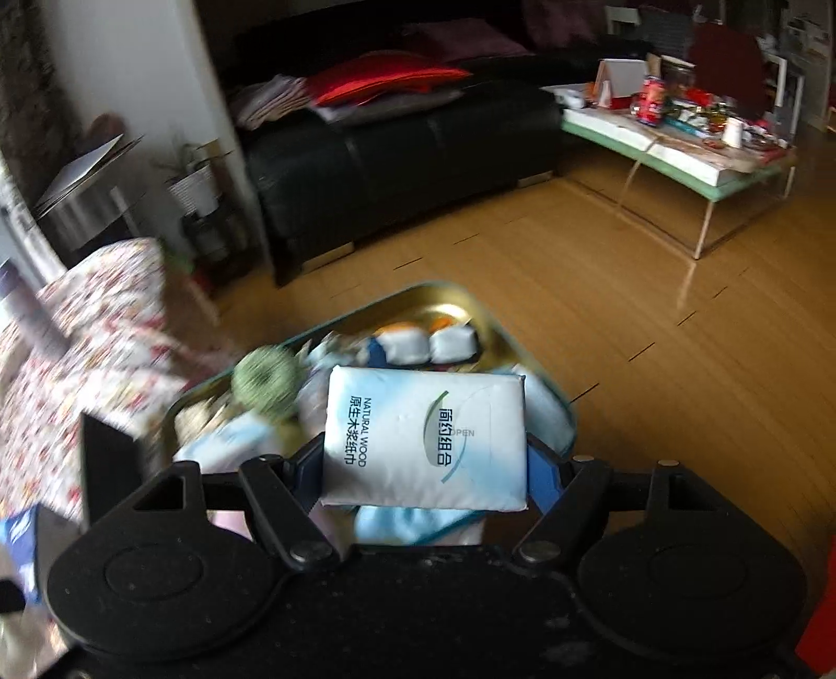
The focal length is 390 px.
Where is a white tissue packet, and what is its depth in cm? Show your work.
Position in the image: (407, 437)
Edges: (325, 435), (525, 442)
Apparent span = √((525 - 325)² + (442 - 435)²) = 200 px
Real span ≈ 6.7 cm
Depth = focal length × real span / apparent span = 390 × 6.7 / 200 = 13.1 cm
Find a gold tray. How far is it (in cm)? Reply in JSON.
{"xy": [422, 303], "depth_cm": 34.1}
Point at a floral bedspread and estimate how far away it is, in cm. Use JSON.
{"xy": [126, 369], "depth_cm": 33.8}
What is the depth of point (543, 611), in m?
0.046
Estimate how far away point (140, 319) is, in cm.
41.3
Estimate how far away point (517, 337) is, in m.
0.797
